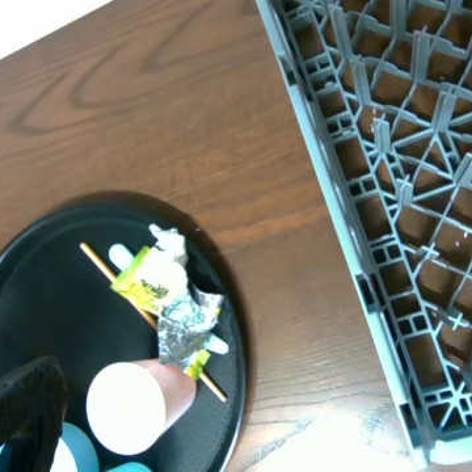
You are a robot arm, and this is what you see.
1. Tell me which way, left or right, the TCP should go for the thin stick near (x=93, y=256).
Left!
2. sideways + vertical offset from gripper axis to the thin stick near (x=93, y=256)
Left: 8.4 in, down: 5.9 in
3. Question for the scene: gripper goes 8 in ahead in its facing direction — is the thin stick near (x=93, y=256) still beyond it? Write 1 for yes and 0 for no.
1
